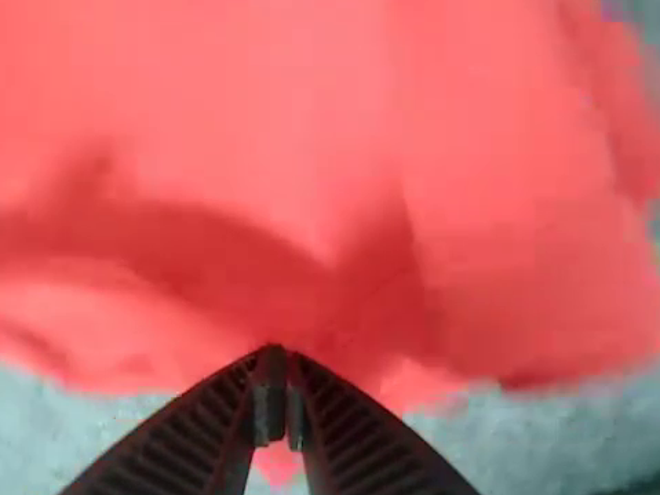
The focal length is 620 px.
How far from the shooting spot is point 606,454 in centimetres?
18.7

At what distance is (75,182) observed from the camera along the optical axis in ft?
0.496

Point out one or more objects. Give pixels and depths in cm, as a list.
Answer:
- red shirt [287,142]: 14.1 cm

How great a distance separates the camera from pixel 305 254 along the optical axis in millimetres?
157

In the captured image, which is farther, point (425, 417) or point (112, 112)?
point (425, 417)

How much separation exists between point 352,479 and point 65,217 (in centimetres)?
10.3

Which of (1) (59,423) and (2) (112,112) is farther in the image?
(1) (59,423)

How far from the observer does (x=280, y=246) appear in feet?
0.512

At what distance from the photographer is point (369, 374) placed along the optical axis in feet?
0.564

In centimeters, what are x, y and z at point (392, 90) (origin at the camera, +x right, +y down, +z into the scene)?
(1.3, -3.3, 13.3)

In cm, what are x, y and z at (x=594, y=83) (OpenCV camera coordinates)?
(5.4, -3.3, 12.7)

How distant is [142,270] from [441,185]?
8.1cm

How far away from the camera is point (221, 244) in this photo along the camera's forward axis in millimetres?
158

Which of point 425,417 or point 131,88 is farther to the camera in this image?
point 425,417

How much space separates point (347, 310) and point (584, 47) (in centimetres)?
8.4

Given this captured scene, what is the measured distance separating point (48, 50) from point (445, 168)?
9.0 centimetres

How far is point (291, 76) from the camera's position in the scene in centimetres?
13.3

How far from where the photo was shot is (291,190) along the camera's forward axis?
0.484 feet
